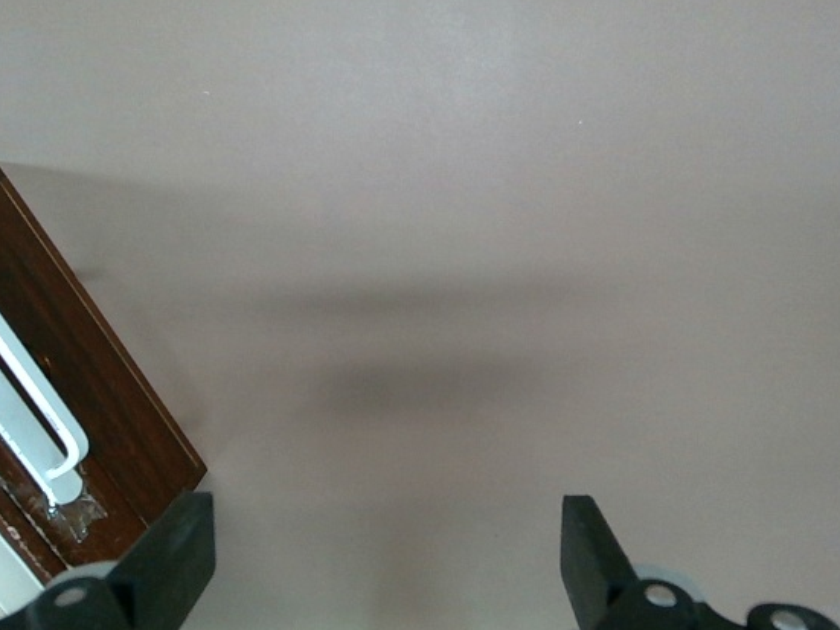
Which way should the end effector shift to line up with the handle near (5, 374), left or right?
Left.

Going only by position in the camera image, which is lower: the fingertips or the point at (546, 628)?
The point at (546, 628).

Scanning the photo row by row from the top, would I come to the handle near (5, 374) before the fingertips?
Yes.

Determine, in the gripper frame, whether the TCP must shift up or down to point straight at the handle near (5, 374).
Down.

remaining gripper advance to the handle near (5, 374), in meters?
0.254 meters.

